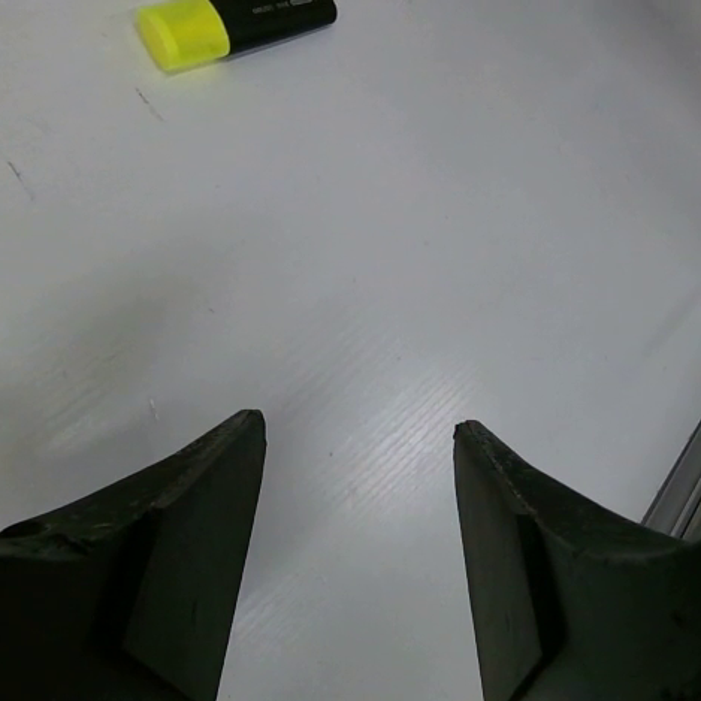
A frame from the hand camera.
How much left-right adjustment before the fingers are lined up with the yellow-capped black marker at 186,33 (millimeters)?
left 80
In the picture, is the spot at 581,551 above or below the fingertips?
below
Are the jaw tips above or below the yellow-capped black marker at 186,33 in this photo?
below
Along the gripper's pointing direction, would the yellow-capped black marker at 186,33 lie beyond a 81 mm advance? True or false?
true
